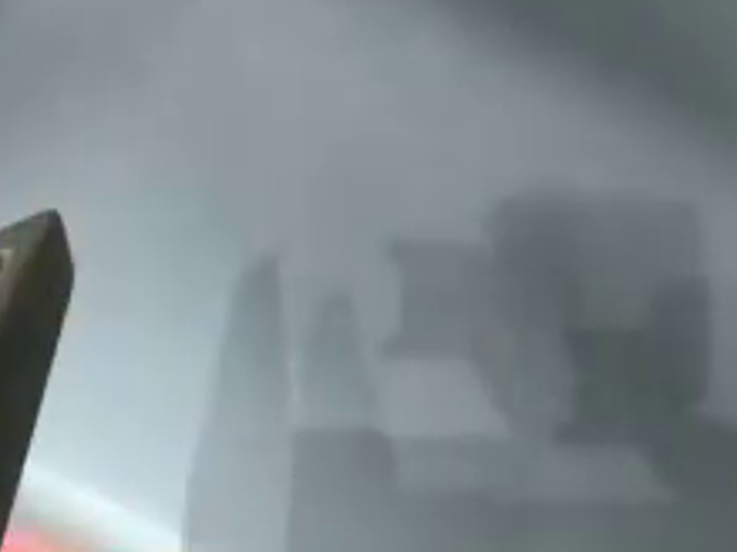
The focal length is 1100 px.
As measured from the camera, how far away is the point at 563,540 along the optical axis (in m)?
0.212

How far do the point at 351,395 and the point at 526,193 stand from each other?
0.059 metres

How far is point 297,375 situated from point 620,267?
72 mm

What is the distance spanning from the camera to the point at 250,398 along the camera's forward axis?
216 millimetres

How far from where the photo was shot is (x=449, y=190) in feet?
0.770

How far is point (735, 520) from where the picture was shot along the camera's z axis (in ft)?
0.711

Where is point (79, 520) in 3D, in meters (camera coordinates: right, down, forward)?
(-0.054, 0.046, 0.205)

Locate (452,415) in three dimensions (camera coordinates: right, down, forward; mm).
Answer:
(17, 28, 218)

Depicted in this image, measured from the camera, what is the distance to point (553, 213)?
23.5cm

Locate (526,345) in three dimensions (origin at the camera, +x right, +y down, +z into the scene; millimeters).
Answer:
(32, 14, 225)

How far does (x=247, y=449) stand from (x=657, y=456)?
3.23 inches

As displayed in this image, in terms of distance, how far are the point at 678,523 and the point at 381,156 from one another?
0.318ft

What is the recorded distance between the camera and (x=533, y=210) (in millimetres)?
235

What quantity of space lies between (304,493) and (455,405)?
0.114 feet

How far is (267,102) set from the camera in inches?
9.35

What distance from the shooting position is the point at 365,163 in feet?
0.770

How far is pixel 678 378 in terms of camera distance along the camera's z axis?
225 millimetres

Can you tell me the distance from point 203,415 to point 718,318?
0.358ft
